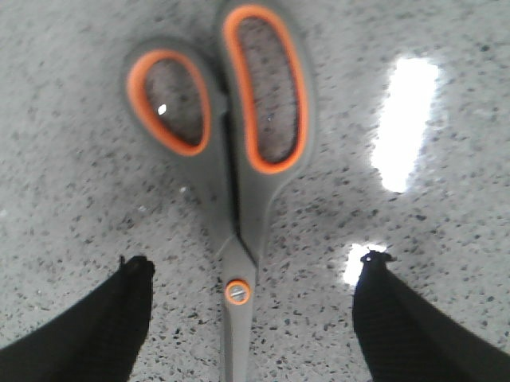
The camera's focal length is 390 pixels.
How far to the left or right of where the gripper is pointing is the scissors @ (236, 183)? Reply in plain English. The lateral offset of the scissors @ (236, 183) from the gripper fingertips is 0.7 centimeters left.
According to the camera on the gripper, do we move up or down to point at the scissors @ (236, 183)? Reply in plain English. Seen from the hand camera, aiming at the scissors @ (236, 183) calls for a shift up.
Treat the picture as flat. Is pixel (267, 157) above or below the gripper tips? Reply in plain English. In the picture, pixel (267, 157) is above the gripper tips.
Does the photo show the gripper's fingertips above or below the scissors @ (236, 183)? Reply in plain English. In the photo, the gripper's fingertips are below the scissors @ (236, 183).
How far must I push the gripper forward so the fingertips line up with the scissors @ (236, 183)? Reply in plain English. The along-axis distance from the fingertips to the scissors @ (236, 183) works out to 5.4 centimeters.
